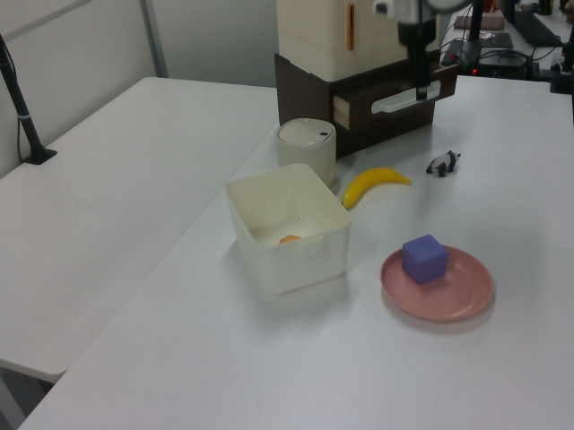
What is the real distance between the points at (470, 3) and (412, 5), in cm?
14.4
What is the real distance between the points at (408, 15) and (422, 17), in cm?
2.7
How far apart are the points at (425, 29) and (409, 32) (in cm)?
3.1
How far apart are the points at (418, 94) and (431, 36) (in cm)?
12.0
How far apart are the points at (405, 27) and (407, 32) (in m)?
0.011
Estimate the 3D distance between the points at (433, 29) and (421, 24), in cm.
2.7
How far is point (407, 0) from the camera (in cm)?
101.6
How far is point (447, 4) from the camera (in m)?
0.905
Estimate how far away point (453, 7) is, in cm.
90.9
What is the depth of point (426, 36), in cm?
106.9
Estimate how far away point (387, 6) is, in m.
1.071
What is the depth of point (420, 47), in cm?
108.1
